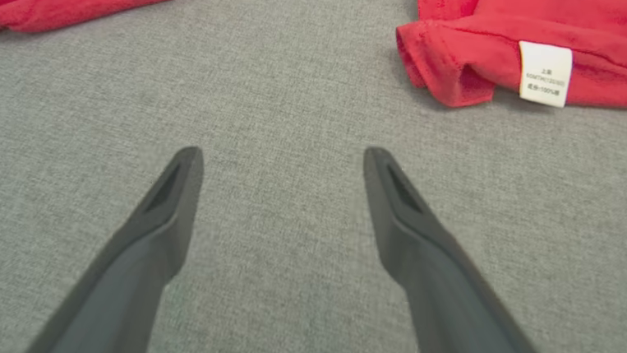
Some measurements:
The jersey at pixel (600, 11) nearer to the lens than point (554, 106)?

No

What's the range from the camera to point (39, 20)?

Looks like 0.189 m.

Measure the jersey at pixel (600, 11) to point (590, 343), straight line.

Approximately 0.207 m.

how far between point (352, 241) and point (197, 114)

I get 0.089 m.

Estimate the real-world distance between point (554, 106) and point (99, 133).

My estimate is 0.224 m.

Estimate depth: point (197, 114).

The depth is 0.181 m.

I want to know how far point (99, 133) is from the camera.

Maybe 0.168 m.

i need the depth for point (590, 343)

Depth: 0.155 m.

